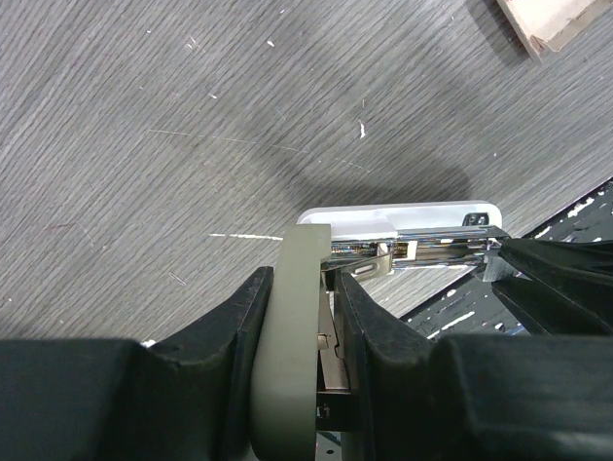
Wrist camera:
What's the z-distance of point column 472, row 89 from the camera in m?

0.179 m

From this vantage point, how far off is point column 315, row 356 in m?

0.089 m

Estimate how far from the lens point column 106, row 68 is. Measure in m.

0.165 m

Could you estimate how far point column 276, row 199 is from the camera in m?

0.202 m

Quick one: how much further out is point column 563, row 231 than point column 414, row 258 in m?

0.051 m

Is point column 372, row 106 more than 0.1 m from where the picture was taken?

yes

